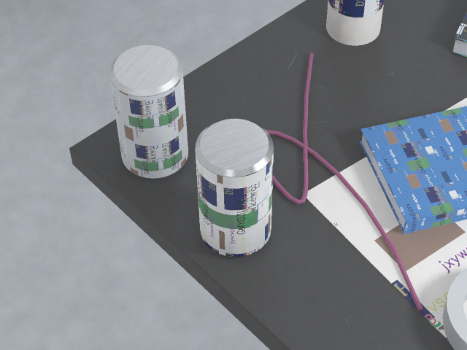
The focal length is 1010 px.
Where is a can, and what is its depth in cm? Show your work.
Pixel: (235, 187)
Edge pixels: (198, 188), (271, 188)
Span in pixels = 271 - 198 = 73 px
Real span ≈ 6.3 cm
Depth = focal length × real span / span in pixels = 1010 × 6.3 / 73 = 87.2 cm
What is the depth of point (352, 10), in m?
1.071
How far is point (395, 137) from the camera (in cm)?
99.4
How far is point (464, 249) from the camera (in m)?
0.929
